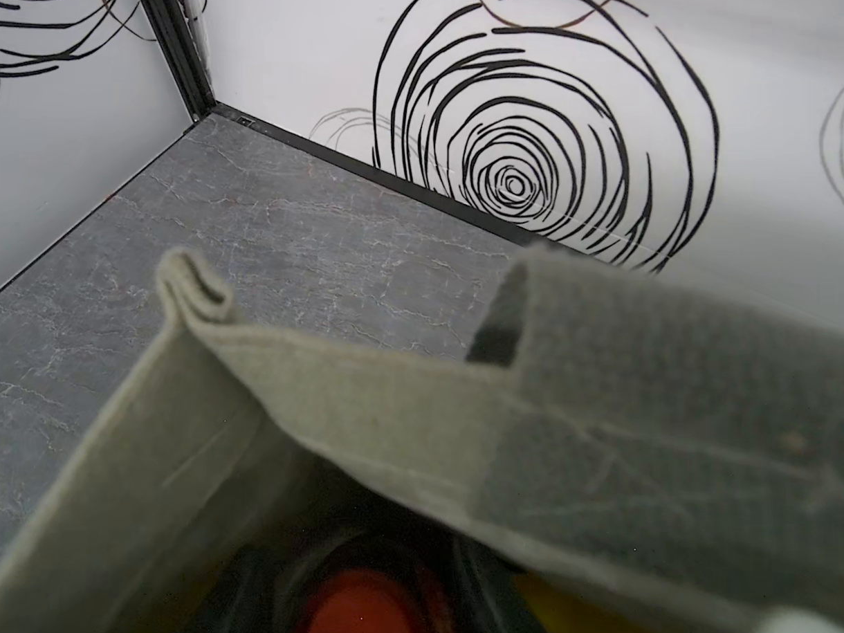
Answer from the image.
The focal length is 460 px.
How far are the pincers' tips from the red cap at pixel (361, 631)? The red cap at pixel (361, 631) is 0.013 m away.
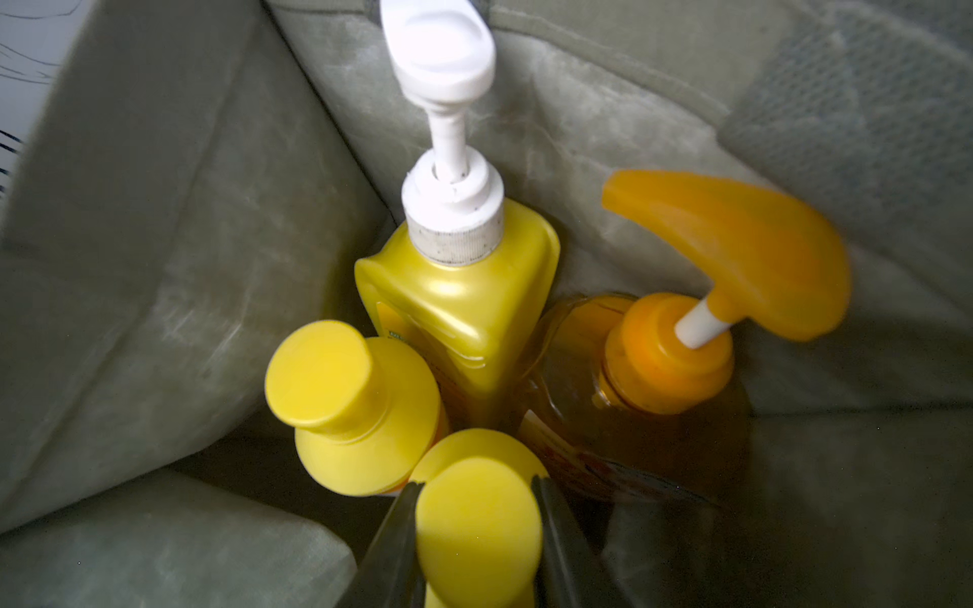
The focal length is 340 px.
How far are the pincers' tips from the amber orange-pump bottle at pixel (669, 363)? The amber orange-pump bottle at pixel (669, 363) is 0.068 m away.
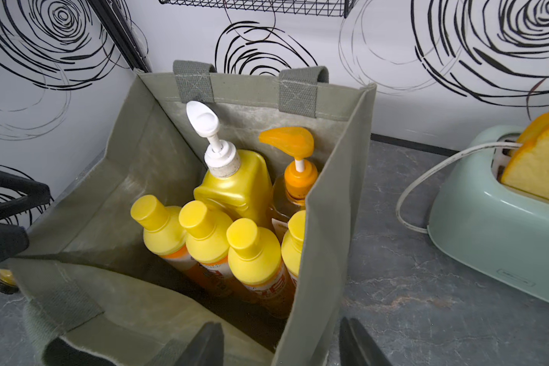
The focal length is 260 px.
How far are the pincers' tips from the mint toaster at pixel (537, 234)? The mint toaster at pixel (537, 234) is 0.337 m away.
